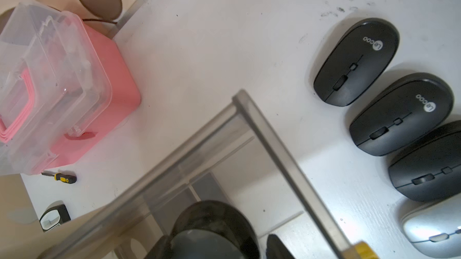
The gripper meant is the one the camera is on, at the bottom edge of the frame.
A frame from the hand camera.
Is the black mouse at (360, 57) less than 10 cm away from the gripper tips or not?
No
